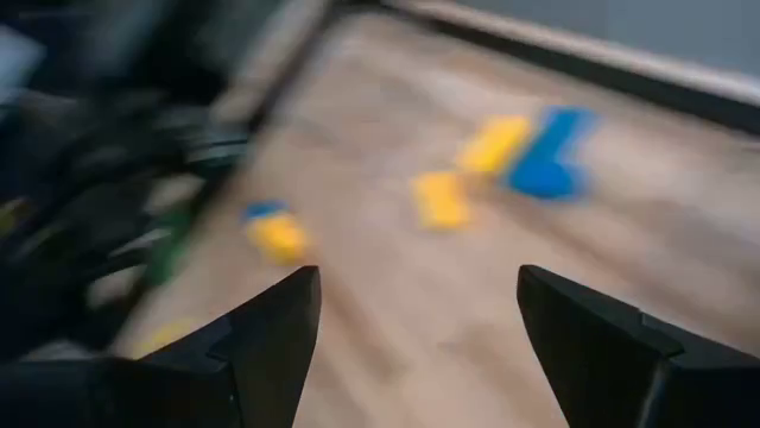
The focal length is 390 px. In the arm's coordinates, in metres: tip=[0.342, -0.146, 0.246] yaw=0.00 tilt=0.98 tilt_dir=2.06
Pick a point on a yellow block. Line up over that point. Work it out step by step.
Yellow block: at (492, 152)
Going straight down, the gripper lands at: (587, 360)
Error right in the picture ≈ -0.039 m
Error up in the picture ≈ 0.185 m
Picture right, in the arm's axes = (cos(yaw), sin(yaw)) = (cos(0.00), sin(0.00)) = (1.000, 0.000)
Picture up, in the arm's axes = (-sin(yaw), cos(yaw)) = (0.000, 1.000)
Move = error right × picture right + error up × picture up = -0.039 × (1.000, 0.000) + 0.185 × (0.000, 1.000) = (-0.039, 0.185) m
Target = tip + move = (0.342, -0.146) + (-0.039, 0.185) = (0.303, 0.039) m
Length of the move = √((-0.039)² + 0.185²) = 0.189 m
Lined up already (within 0.02 m)? 0.189 ≥ 0.02, so no
